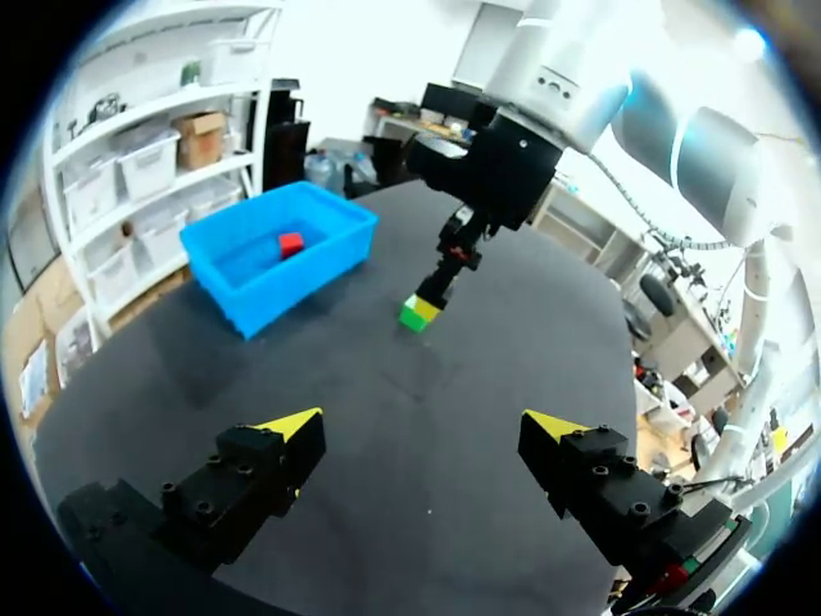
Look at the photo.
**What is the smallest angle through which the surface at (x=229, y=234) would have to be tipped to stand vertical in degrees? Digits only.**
4

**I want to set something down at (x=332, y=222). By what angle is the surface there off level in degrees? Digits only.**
89

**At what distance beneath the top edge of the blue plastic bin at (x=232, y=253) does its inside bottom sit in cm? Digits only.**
6.8

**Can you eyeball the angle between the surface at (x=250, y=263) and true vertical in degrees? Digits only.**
88

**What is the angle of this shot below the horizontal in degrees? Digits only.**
43

